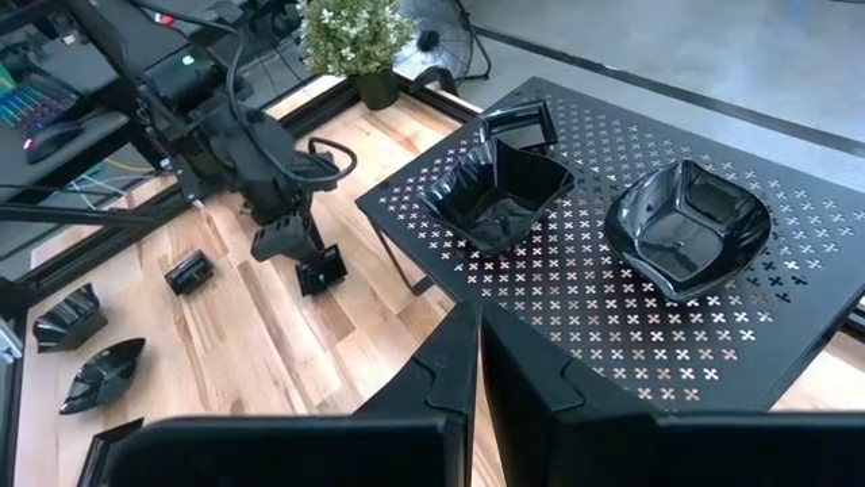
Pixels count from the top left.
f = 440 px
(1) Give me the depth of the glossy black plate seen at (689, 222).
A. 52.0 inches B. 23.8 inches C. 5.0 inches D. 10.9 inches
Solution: D
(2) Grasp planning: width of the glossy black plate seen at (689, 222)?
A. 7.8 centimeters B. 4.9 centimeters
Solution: A
